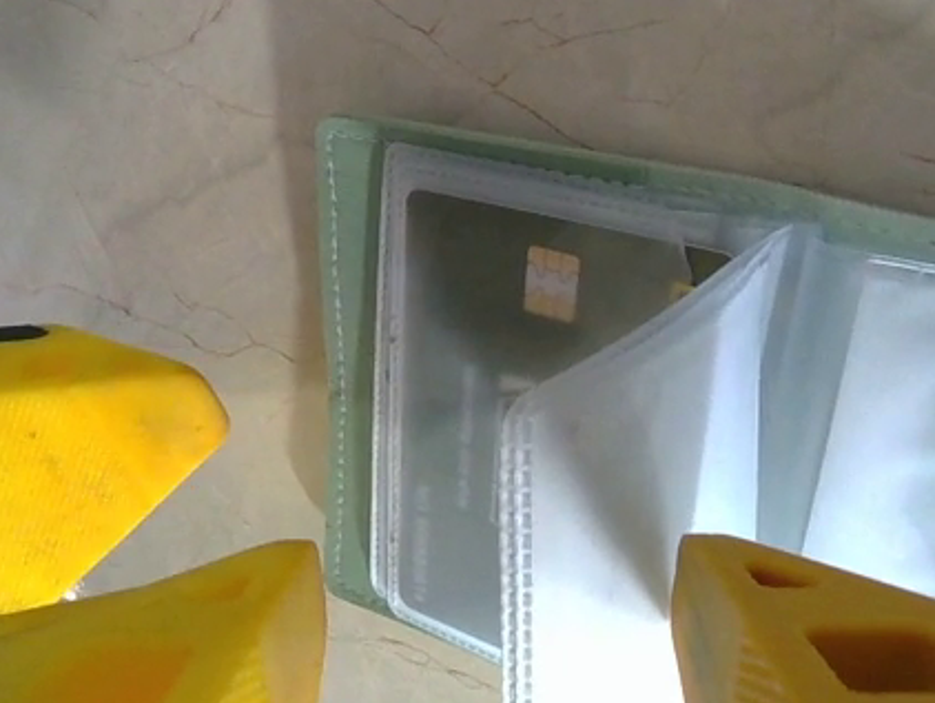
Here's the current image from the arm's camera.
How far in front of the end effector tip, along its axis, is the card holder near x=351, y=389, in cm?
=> 7.0 cm.
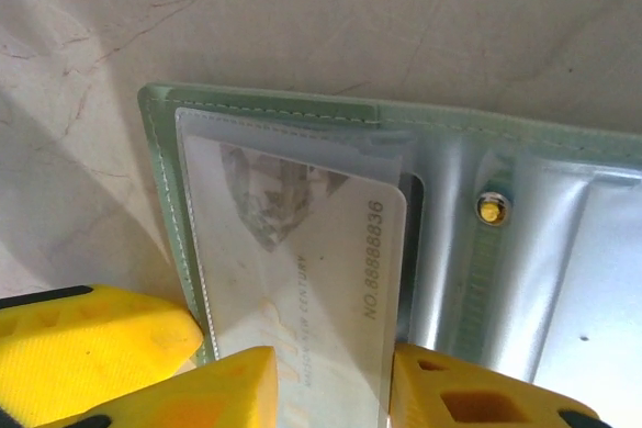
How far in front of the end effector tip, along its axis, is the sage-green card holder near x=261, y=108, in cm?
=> 2.9 cm.
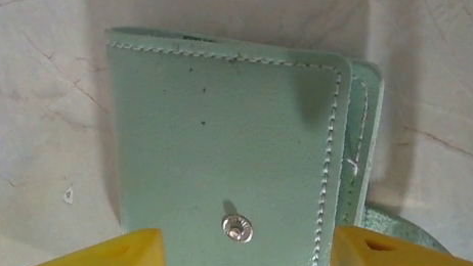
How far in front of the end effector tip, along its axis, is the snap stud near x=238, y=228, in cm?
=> 1.9 cm.
